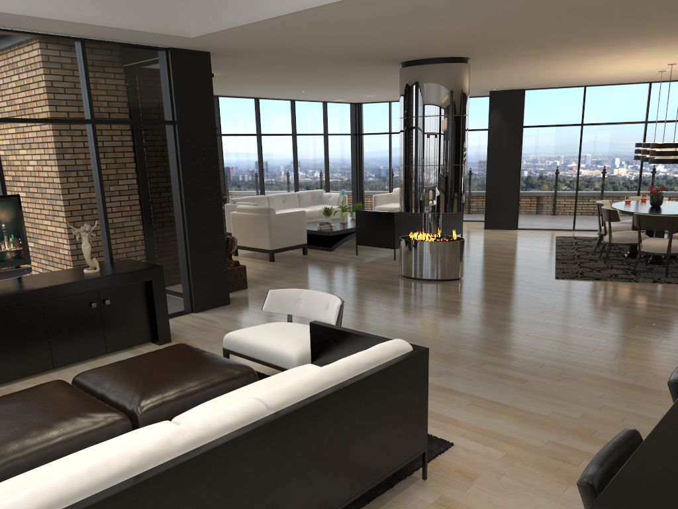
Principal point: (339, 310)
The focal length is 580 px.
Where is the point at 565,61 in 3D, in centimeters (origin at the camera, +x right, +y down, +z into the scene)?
(294, -324, 760)

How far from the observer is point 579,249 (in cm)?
959

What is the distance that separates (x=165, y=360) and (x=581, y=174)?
10182mm

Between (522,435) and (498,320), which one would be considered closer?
(522,435)

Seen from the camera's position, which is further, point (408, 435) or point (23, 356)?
point (23, 356)

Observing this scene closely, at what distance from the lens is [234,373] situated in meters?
3.53

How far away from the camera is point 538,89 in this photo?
37.0 feet

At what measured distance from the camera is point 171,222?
20.4 feet

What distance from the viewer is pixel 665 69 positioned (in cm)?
887

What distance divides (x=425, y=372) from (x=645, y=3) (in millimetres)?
3630

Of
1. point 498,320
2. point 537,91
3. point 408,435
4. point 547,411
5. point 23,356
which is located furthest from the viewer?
point 537,91

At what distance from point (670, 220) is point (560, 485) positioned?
5.59m

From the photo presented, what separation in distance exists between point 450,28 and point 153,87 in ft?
9.59

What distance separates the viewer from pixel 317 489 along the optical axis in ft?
8.11

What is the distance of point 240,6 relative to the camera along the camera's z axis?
483cm

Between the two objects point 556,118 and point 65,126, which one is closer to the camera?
point 65,126

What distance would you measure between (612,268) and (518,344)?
3.77 m

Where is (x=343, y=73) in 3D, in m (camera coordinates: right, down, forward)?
(0.07, -3.32, 8.19)

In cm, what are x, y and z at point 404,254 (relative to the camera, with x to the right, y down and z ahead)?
(88, -75, 787)

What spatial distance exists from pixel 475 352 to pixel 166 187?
3.57 metres

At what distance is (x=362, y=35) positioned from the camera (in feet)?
17.9

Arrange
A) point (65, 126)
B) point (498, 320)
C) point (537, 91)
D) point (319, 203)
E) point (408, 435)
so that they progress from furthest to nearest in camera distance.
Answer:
point (319, 203) > point (537, 91) > point (498, 320) > point (65, 126) > point (408, 435)

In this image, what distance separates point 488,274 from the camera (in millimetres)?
8032
